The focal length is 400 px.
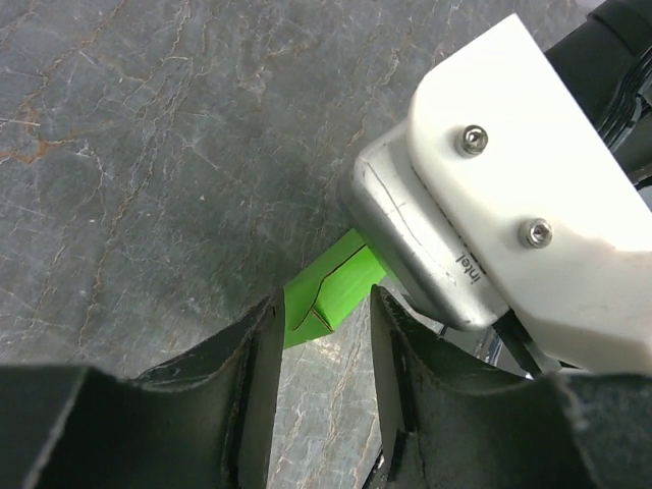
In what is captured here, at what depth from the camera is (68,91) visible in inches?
8.71

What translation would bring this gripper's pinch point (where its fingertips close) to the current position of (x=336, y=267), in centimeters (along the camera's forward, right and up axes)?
(3.1, 0.4, 1.0)

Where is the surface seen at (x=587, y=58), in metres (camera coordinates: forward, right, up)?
(0.122, 0.079, 0.058)

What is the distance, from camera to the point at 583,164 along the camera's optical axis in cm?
7.0

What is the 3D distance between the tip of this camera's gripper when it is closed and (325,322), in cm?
3.1

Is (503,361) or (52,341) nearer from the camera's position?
(52,341)

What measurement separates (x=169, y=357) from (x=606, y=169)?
0.754 ft

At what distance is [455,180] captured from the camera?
2.74 inches

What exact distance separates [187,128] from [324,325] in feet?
0.524

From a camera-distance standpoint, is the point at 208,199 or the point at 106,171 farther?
the point at 208,199

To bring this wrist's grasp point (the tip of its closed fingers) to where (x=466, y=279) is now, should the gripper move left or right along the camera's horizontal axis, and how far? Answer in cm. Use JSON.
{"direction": "right", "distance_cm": 2.7}

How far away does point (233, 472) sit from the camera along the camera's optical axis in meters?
0.072

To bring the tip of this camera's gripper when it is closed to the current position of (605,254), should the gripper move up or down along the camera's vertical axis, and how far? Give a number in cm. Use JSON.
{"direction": "up", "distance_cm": 1.8}

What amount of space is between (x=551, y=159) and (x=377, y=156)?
0.031 metres

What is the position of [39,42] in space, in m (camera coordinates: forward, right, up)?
(0.217, -0.161, 0.111)

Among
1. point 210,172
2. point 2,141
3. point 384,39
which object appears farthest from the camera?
point 384,39

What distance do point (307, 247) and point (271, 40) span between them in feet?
0.508

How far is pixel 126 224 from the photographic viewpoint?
22.8cm

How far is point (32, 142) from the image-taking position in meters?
0.210

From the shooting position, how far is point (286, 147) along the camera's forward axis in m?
0.289

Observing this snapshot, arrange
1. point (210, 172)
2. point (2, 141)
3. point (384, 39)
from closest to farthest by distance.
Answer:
point (2, 141) < point (210, 172) < point (384, 39)

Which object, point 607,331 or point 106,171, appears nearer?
point 607,331

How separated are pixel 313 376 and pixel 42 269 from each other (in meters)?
0.174

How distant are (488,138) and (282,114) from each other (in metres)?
0.243

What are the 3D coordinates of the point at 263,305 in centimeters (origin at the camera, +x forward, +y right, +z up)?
(12.6, -2.2, -1.9)

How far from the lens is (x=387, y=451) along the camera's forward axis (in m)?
0.106

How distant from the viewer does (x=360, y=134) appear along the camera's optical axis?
0.325 metres
